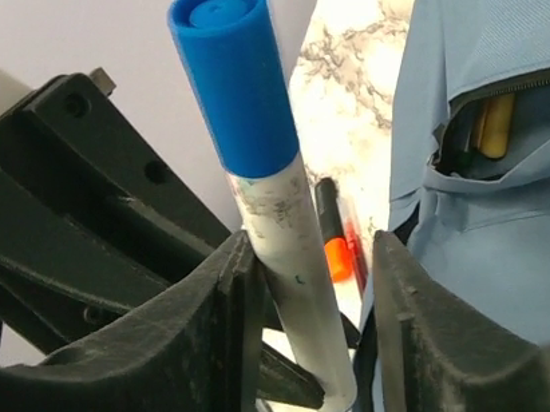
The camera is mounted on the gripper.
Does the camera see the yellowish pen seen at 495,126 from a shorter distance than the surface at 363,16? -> Yep
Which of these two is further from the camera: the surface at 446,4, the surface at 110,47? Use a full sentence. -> Depth comparison of the surface at 446,4 and the surface at 110,47: the farther is the surface at 110,47.
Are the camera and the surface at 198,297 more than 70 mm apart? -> Yep
